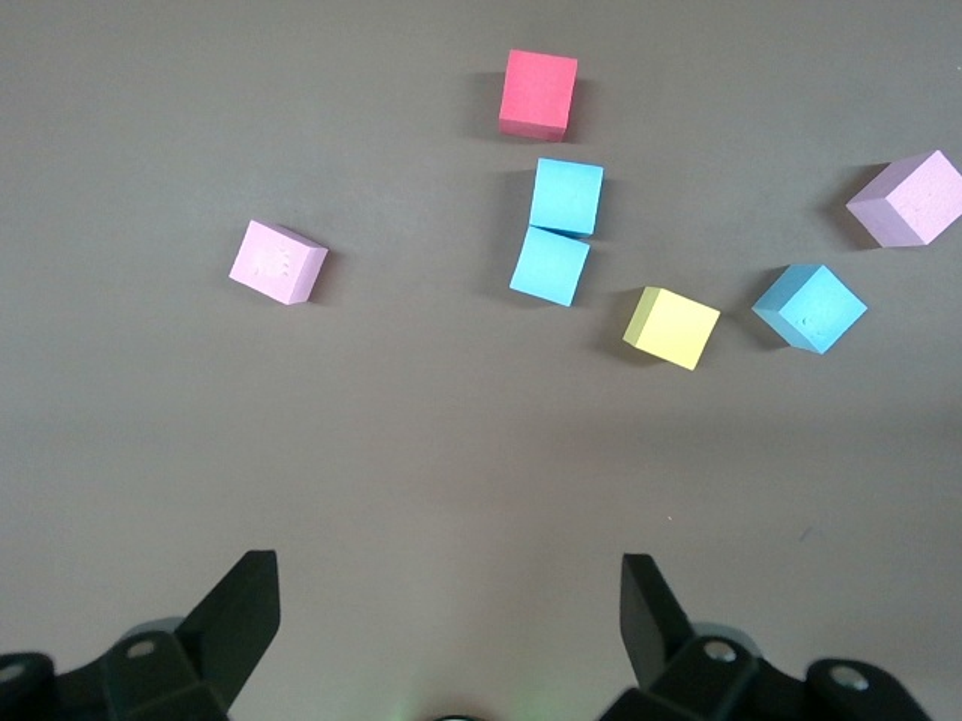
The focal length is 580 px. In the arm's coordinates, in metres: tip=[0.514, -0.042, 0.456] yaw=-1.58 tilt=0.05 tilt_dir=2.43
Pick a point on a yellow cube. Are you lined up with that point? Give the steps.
Yellow cube: at (669, 326)
Spot straight below the gripper: (491, 368)
Offset right in the picture ≈ 0.170 m
Offset up in the picture ≈ 0.047 m
Picture right, in the arm's axes = (cos(yaw), sin(yaw)) = (cos(-1.58), sin(-1.58)) = (-0.009, -1.000)
Picture up, in the arm's axes = (-sin(yaw), cos(yaw)) = (1.000, -0.009)
Move = offset right × picture right + offset up × picture up = 0.170 × (-0.009, -1.000) + 0.047 × (1.000, -0.009) = (0.045, -0.170) m
Goal = tip + move = (0.514, -0.042) + (0.045, -0.170) = (0.559, -0.212) m
Distance to move = √(0.045² + (-0.170)²) = 0.176 m
Lined up (within 0.02 m)? 0.176 ≥ 0.02, so no
